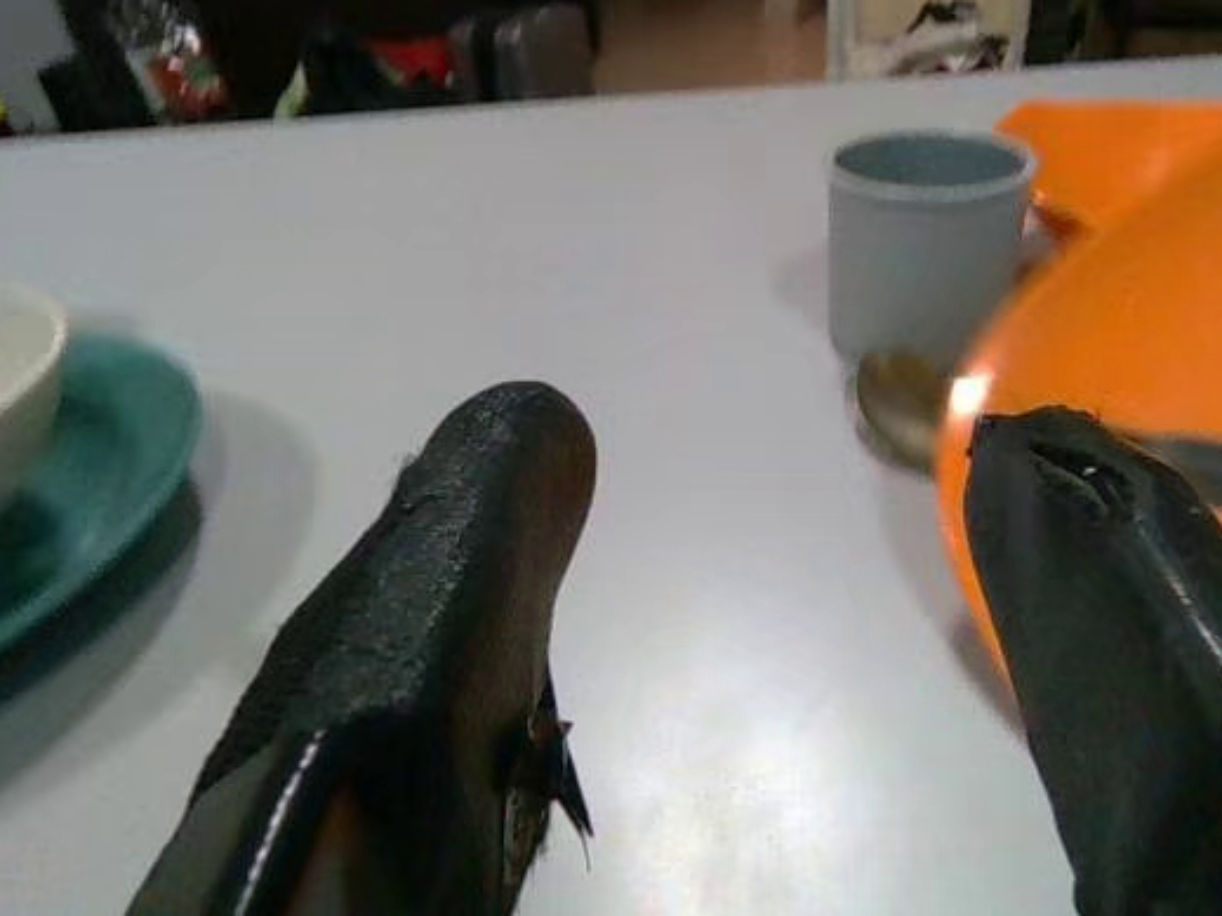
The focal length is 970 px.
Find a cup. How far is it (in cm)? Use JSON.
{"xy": [928, 201], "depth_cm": 36.1}
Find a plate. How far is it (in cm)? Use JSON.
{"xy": [116, 458], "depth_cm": 33.9}
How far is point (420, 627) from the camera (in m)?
0.063
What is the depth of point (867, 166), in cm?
43.6
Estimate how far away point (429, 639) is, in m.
0.062
